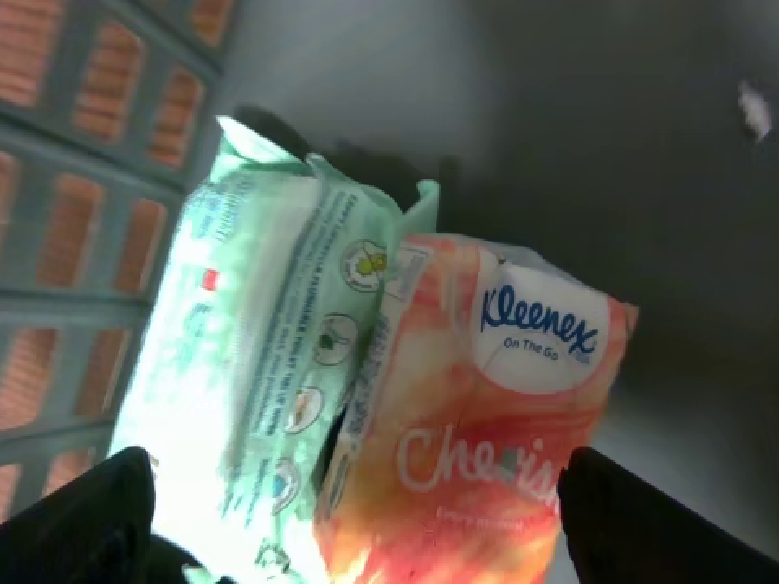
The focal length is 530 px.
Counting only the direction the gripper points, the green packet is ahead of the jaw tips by 48 millimetres.
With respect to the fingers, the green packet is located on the left.
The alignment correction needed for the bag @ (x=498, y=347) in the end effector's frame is 29 millimetres to the right and 19 millimetres up.
